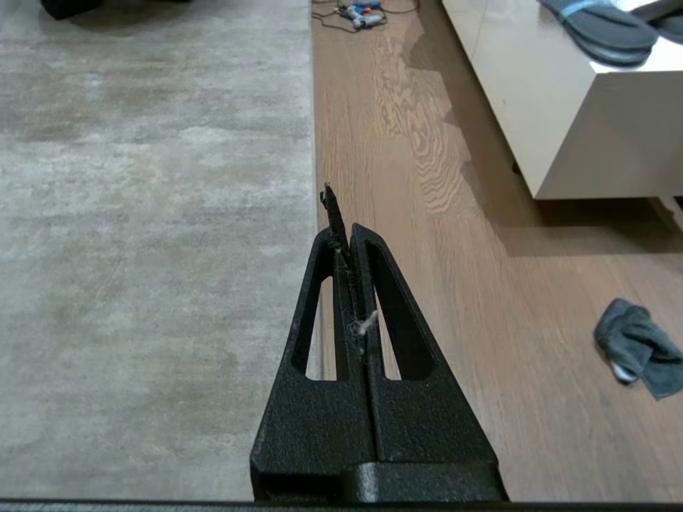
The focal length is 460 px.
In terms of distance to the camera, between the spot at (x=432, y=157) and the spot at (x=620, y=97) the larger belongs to the spot at (x=432, y=157).
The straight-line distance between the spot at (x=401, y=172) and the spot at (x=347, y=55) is 0.63 m.
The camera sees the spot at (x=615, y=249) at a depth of 1.10 m.
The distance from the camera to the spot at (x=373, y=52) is 1.65 m.
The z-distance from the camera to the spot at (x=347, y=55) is 1.63 m.
